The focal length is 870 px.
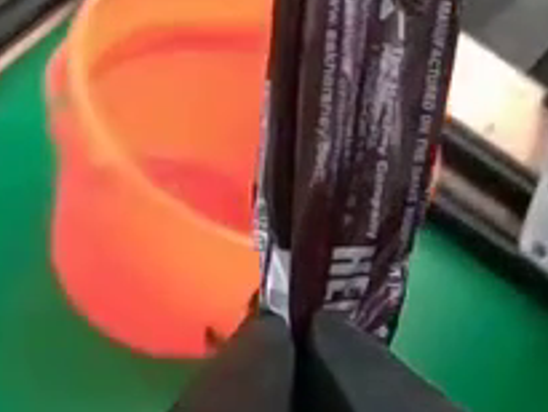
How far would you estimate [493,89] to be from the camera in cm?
57.5

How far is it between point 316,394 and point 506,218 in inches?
16.70

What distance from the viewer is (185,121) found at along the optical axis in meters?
0.383

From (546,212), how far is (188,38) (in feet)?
0.807

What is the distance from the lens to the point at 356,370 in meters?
0.086

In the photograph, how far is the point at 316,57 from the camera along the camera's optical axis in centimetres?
9.6

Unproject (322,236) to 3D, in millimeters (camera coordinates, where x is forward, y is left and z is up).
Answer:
(103, -6, -4)

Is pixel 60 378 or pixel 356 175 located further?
pixel 60 378

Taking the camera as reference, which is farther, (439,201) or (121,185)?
(439,201)

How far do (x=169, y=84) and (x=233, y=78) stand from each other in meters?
0.028

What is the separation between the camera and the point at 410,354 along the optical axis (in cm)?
42.8

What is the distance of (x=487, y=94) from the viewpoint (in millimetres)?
568

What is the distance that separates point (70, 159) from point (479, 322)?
0.247 metres

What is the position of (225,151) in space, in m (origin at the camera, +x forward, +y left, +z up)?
(0.391, 0.022, 0.025)

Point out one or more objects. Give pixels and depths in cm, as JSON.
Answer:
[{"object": "dark brown candy bar", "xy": [351, 119], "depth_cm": 10.0}, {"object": "orange bucket", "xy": [161, 143], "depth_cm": 38.6}]

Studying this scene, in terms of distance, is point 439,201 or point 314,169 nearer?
point 314,169

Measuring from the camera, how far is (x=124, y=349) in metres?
0.366

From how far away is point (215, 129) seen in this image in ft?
1.269
